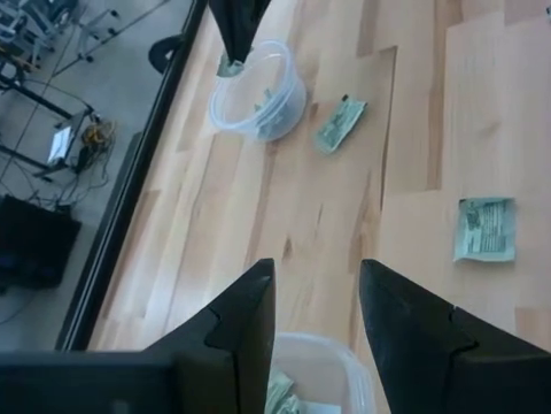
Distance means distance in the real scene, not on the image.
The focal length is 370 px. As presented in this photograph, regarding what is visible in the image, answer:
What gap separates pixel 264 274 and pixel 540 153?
0.225m

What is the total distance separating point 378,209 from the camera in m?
0.286

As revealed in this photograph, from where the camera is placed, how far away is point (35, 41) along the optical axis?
424.8 centimetres

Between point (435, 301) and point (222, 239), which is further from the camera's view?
point (222, 239)

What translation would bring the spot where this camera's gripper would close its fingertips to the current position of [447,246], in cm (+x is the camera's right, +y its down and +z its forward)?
(10.1, 0.6, 13.4)

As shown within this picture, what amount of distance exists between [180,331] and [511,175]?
0.245 metres

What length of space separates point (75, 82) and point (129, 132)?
1.744 m

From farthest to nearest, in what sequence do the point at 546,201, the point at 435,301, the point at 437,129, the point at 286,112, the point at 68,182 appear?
the point at 68,182, the point at 286,112, the point at 437,129, the point at 546,201, the point at 435,301

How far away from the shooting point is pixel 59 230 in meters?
2.514

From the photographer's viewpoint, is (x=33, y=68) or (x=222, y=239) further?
(x=33, y=68)

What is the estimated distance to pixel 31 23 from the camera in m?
4.216

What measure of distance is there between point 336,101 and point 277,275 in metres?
0.175

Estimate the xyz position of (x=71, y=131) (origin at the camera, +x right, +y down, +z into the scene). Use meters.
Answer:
(-1.725, -0.637, 3.176)

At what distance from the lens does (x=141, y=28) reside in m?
3.513

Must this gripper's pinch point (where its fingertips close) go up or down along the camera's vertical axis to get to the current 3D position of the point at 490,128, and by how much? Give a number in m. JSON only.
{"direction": "up", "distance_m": 0.076}

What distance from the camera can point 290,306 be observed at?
0.300 metres

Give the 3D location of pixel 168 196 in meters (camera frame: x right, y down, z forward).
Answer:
(-0.137, -0.014, 0.478)

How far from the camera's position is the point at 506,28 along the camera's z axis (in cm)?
28.0

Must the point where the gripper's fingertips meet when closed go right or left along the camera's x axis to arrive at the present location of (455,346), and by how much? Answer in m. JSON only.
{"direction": "right", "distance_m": 0.016}

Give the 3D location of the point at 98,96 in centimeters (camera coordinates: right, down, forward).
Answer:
(-162.4, -101.5, 343.4)

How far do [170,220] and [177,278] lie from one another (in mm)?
83

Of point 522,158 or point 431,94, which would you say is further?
point 431,94

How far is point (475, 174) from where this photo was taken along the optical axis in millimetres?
250

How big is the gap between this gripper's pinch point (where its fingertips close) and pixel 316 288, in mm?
189

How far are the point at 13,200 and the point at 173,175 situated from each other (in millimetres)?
2372

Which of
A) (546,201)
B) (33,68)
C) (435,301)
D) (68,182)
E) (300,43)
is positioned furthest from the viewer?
(33,68)

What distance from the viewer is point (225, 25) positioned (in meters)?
0.325
